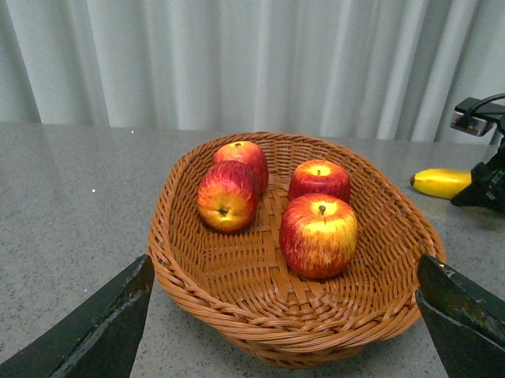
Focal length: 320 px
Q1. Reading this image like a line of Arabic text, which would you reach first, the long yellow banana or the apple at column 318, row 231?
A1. The long yellow banana

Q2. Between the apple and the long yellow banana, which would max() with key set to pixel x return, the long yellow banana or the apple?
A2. The long yellow banana

